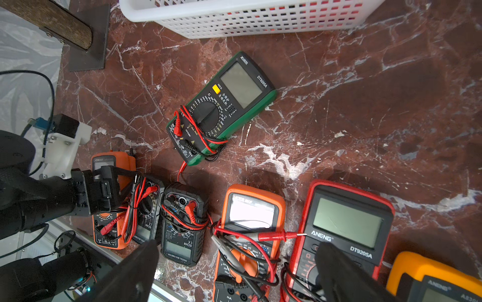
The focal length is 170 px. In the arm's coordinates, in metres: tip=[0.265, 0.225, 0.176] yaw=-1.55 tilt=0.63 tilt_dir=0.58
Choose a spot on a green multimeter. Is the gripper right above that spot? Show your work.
Green multimeter: pixel (236, 95)
Going straight down, the gripper lands at: (272, 201)
Offset right in the picture ≈ -0.052 m
Offset up in the picture ≈ 0.137 m
Picture right, in the arm's axes = (cos(yaw), sin(yaw)) = (cos(-1.55), sin(-1.55)) = (0.021, -1.000)
Picture up, in the arm's axes = (-sin(yaw), cos(yaw)) = (1.000, 0.021)
Move = offset right × picture right + offset up × picture up = -0.052 × (0.021, -1.000) + 0.137 × (1.000, 0.021) = (0.136, 0.055) m
Target = tip + move = (0.265, 0.225) + (0.136, 0.055) = (0.401, 0.280) m
Distance to move = √(0.136² + 0.055²) = 0.147 m
Lined up (within 0.02 m)? 0.147 ≥ 0.02, so no
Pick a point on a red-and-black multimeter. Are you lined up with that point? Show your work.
Red-and-black multimeter: pixel (347, 217)
Going straight down, the gripper lands at: (272, 201)
Offset right in the picture ≈ 0.083 m
Offset up in the picture ≈ -0.013 m
Picture right, in the arm's axes = (cos(yaw), sin(yaw)) = (cos(-1.55), sin(-1.55)) = (0.021, -1.000)
Picture up, in the arm's axes = (-sin(yaw), cos(yaw)) = (1.000, 0.021)
Move = offset right × picture right + offset up × picture up = 0.083 × (0.021, -1.000) + (-0.013) × (1.000, 0.021) = (-0.011, -0.083) m
Target = tip + move = (0.265, 0.225) + (-0.011, -0.083) = (0.254, 0.142) m
Distance to move = √((-0.011)² + (-0.083)²) = 0.084 m
Lined up (within 0.02 m)? 0.084 ≥ 0.02, so no
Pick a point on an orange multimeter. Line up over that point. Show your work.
Orange multimeter: pixel (255, 209)
Going straight down, the gripper lands at: (272, 201)
Offset right in the picture ≈ -0.022 m
Offset up in the picture ≈ -0.012 m
Picture right, in the arm's axes = (cos(yaw), sin(yaw)) = (cos(-1.55), sin(-1.55)) = (0.021, -1.000)
Picture up, in the arm's axes = (-sin(yaw), cos(yaw)) = (1.000, 0.021)
Move = offset right × picture right + offset up × picture up = -0.022 × (0.021, -1.000) + (-0.012) × (1.000, 0.021) = (-0.012, 0.022) m
Target = tip + move = (0.265, 0.225) + (-0.012, 0.022) = (0.253, 0.247) m
Distance to move = √((-0.012)² + 0.022²) = 0.025 m
Lined up to begin with (within 0.02 m)? 0.025 ≥ 0.02, so no
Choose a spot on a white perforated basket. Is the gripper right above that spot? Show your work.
White perforated basket: pixel (250, 16)
Going straight down, the gripper lands at: (272, 201)
Offset right in the picture ≈ -0.020 m
Offset up in the picture ≈ 0.209 m
Picture right, in the arm's axes = (cos(yaw), sin(yaw)) = (cos(-1.55), sin(-1.55)) = (0.021, -1.000)
Picture up, in the arm's axes = (-sin(yaw), cos(yaw)) = (1.000, 0.021)
Move = offset right × picture right + offset up × picture up = -0.020 × (0.021, -1.000) + 0.209 × (1.000, 0.021) = (0.209, 0.024) m
Target = tip + move = (0.265, 0.225) + (0.209, 0.024) = (0.474, 0.249) m
Distance to move = √(0.209² + 0.024²) = 0.210 m
Lined up (within 0.02 m)? 0.210 ≥ 0.02, so no
